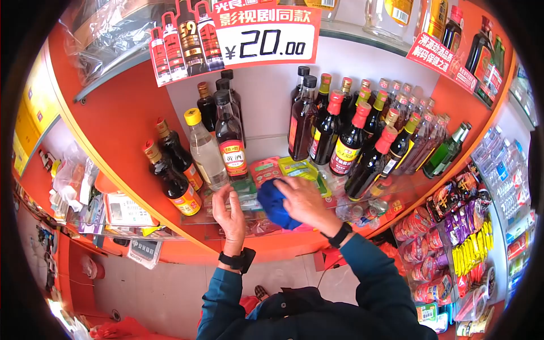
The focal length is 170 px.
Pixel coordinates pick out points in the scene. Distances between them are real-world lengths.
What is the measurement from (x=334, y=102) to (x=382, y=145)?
0.490 feet

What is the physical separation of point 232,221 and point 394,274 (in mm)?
366

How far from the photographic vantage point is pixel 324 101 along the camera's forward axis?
455mm

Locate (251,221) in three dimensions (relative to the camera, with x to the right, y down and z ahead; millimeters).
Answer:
(-116, 224, 740)

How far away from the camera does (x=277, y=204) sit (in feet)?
1.418

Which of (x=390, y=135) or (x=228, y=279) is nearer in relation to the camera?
(x=390, y=135)

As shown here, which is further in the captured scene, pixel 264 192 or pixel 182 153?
pixel 264 192

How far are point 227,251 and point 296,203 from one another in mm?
198

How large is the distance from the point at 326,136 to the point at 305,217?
0.220 m

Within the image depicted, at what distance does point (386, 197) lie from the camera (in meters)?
0.828

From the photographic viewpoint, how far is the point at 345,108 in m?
0.460

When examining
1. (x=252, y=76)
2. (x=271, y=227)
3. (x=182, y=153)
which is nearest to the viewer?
(x=182, y=153)

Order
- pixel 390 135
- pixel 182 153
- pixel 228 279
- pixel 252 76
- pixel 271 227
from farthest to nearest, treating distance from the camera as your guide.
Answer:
1. pixel 271 227
2. pixel 252 76
3. pixel 182 153
4. pixel 228 279
5. pixel 390 135

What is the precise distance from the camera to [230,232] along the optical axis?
0.368m

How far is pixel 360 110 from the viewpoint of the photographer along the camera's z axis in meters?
0.335

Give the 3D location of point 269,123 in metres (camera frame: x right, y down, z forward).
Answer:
(-0.024, -0.152, 0.543)

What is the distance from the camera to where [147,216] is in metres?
0.363

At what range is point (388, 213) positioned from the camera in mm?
821

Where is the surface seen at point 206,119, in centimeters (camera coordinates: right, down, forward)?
(-19.5, -14.0, 43.9)

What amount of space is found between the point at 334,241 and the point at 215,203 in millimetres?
278

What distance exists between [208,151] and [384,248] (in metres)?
1.262

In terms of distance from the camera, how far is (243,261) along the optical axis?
39.9cm

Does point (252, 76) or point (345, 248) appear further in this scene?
point (252, 76)
